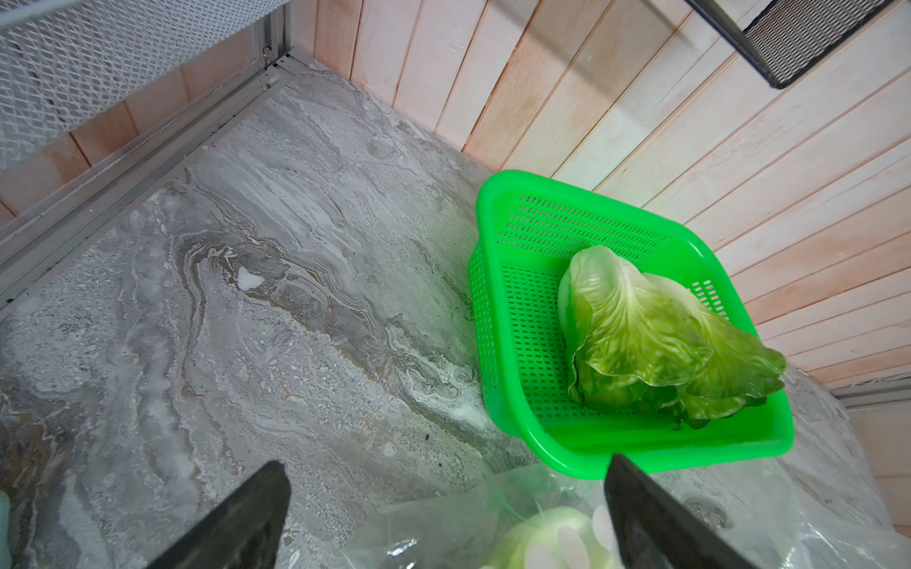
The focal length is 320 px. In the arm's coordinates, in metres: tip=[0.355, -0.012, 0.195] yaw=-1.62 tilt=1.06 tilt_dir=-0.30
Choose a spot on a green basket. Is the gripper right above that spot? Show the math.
Green basket: pixel (542, 218)
Where the gripper would land: (351, 485)
Offset right in the picture ≈ 0.162 m
Offset up in the picture ≈ 0.243 m
Picture right, in the arm's axes = (cos(yaw), sin(yaw)) = (cos(-1.62), sin(-1.62)) = (-0.049, -0.999)
Picture up, in the arm's axes = (-sin(yaw), cos(yaw)) = (0.999, -0.049)
Move = offset right * picture right + offset up * picture up = 0.162 * (-0.049, -0.999) + 0.243 * (0.999, -0.049) = (0.235, -0.174) m
Goal = tip + move = (0.355, -0.012) + (0.235, -0.174) = (0.590, -0.186) m
Length of the move = sqrt(0.235^2 + (-0.174)^2) = 0.292 m
Lined up (within 0.02 m)? 0.292 >= 0.02, so no
